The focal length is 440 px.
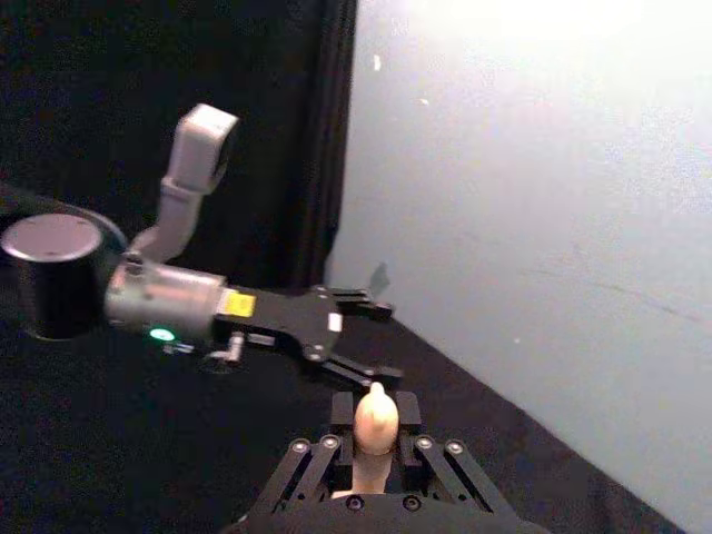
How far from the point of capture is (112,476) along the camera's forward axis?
0.34 metres

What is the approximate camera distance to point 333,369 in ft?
1.05

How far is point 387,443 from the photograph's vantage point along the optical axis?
0.14 metres

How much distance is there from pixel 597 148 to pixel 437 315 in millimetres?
328

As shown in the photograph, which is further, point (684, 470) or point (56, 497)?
point (684, 470)

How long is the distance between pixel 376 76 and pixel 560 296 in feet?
1.90

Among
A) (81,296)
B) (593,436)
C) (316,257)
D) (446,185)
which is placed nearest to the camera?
(81,296)

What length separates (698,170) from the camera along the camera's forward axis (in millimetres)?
375

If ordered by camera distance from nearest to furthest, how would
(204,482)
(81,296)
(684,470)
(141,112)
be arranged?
(81,296) < (204,482) < (684,470) < (141,112)

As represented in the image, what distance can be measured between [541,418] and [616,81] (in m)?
0.38

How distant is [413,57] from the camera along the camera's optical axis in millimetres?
750

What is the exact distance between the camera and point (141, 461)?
360mm

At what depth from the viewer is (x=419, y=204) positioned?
2.392ft

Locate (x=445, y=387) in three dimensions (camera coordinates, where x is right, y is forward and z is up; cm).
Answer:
(11.7, 55.9, -15.4)

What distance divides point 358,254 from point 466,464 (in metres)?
0.80

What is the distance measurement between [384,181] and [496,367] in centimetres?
41.0

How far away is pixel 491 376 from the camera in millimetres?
584

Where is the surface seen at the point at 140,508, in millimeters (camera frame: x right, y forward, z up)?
(-155, 315, -176)

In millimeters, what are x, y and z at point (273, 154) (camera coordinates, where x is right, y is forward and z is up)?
(-174, 944, 244)

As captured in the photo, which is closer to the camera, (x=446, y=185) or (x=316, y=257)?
(x=446, y=185)

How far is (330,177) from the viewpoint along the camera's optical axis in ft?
3.17

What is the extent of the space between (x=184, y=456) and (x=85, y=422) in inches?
4.08

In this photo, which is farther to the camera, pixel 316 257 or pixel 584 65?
pixel 316 257
